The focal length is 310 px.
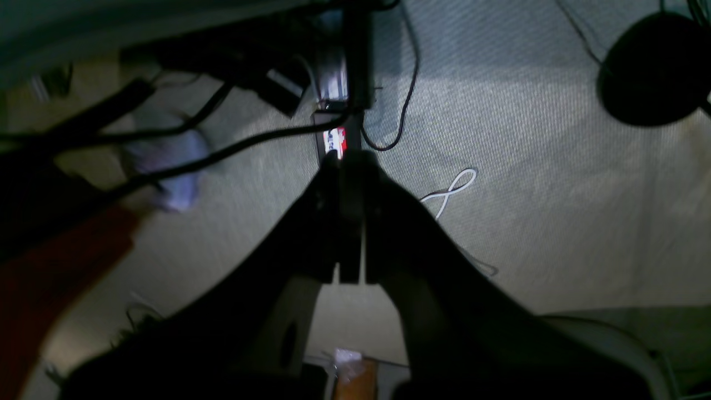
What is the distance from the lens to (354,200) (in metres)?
0.091

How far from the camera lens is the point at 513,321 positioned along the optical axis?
0.054m
